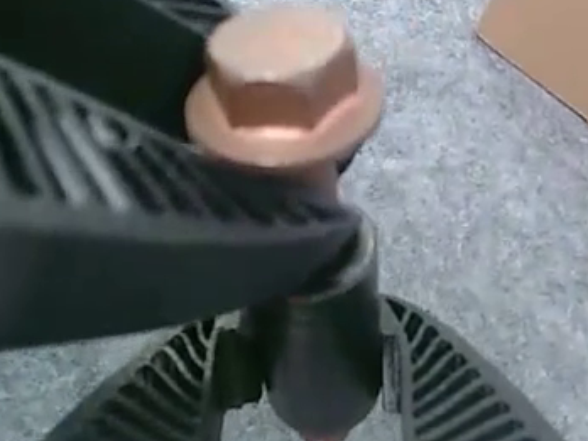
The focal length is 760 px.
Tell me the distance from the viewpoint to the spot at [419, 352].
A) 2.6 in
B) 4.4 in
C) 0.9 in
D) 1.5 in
B
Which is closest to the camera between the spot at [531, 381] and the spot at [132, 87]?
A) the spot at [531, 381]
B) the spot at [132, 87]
B
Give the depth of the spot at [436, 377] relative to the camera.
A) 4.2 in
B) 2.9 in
A
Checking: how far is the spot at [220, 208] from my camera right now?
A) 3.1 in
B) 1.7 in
A
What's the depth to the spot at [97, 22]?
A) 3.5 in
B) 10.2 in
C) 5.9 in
A
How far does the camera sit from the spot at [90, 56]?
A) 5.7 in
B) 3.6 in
B
